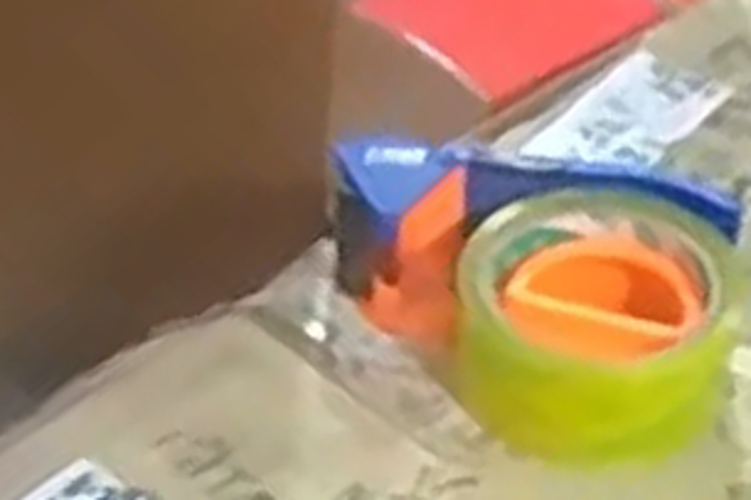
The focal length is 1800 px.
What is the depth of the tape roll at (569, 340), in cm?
63.9
